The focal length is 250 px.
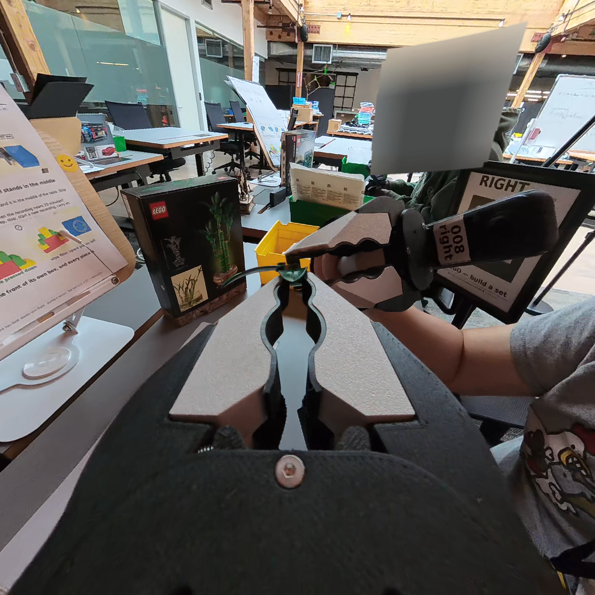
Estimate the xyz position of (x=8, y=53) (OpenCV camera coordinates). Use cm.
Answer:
(-225.4, -190.4, 194.5)

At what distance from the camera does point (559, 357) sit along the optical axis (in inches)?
11.33

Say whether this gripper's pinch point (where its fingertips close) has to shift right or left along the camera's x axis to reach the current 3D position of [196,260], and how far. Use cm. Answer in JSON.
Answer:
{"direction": "left", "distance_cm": 19.7}

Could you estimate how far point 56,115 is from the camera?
1.356 meters

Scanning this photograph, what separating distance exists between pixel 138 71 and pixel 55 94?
4.666m

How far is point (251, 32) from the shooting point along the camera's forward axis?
194.42 inches

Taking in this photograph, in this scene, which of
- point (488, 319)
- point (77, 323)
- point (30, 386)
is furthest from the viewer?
point (488, 319)

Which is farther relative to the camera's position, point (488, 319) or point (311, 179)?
point (488, 319)

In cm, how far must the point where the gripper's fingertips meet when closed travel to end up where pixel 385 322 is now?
24.0

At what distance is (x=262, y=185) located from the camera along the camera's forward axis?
4.495 feet

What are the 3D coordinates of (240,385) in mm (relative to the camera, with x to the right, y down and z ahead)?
(-16, 25, 72)

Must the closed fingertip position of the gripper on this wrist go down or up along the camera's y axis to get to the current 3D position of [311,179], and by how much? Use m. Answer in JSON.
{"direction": "up", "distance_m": 0.375}

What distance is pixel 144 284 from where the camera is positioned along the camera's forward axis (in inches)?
24.81

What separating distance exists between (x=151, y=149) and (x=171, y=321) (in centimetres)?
227.3

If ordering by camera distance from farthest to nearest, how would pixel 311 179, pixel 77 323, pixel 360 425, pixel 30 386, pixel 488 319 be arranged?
1. pixel 488 319
2. pixel 311 179
3. pixel 77 323
4. pixel 30 386
5. pixel 360 425

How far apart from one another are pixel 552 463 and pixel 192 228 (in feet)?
1.984

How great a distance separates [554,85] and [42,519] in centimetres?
431.7

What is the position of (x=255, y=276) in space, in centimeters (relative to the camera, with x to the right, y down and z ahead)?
(-11.7, -5.9, 69.5)

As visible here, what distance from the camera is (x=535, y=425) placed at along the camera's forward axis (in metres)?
0.322

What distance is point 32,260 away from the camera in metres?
0.327

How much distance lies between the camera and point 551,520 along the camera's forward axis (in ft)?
0.941

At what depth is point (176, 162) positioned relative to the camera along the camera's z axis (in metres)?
2.611

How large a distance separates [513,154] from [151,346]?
3969 millimetres

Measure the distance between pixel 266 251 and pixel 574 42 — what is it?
27.291ft

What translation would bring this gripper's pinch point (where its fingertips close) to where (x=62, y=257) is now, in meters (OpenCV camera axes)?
(-0.335, -0.043, 0.203)

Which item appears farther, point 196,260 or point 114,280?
point 196,260
